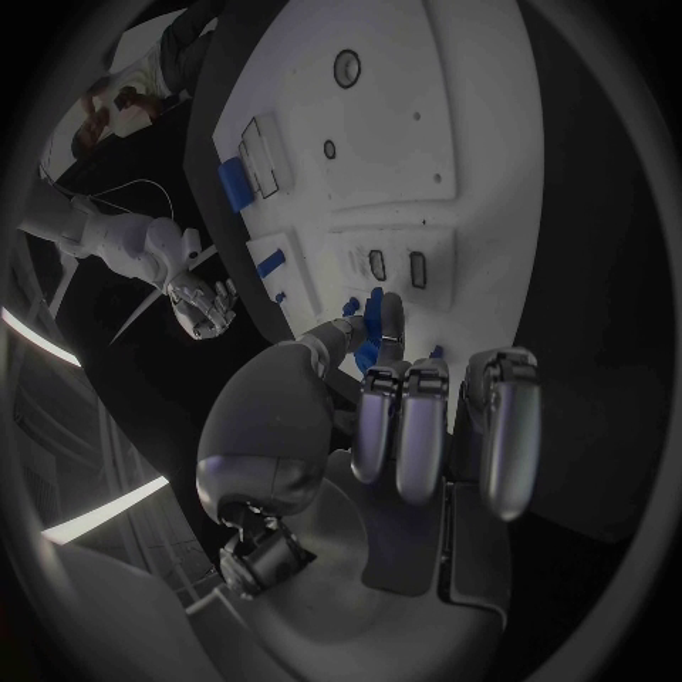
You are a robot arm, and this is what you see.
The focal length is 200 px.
The estimated depth of point (489,202) from the camera is 81mm.
Between point (283,242) and point (345,137), the lens is nearest to point (345,137).
From point (301,220) to point (283,242) it is 40mm.
From the camera's viewpoint, the closer of point (255,188) and point (473,235) is point (473,235).
